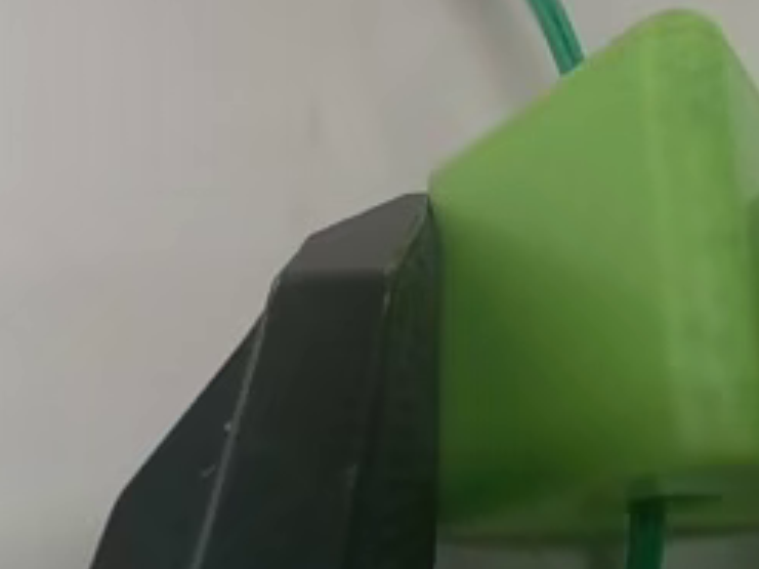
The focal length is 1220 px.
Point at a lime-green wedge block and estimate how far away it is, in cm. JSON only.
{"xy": [631, 256], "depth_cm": 8.0}
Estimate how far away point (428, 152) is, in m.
0.11
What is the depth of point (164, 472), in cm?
6.7
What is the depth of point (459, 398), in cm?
8.5
